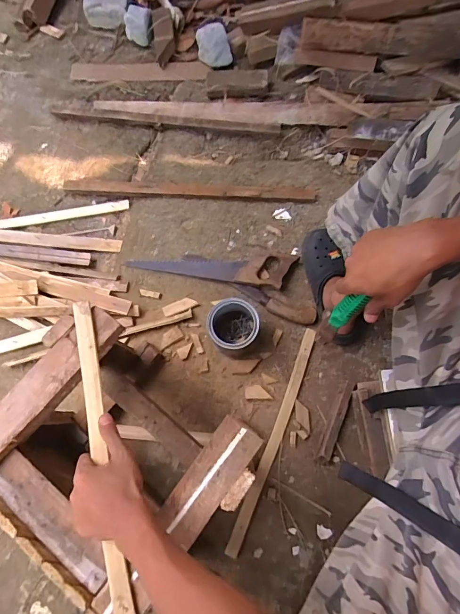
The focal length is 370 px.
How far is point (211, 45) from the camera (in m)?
1.064
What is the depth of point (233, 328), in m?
0.779
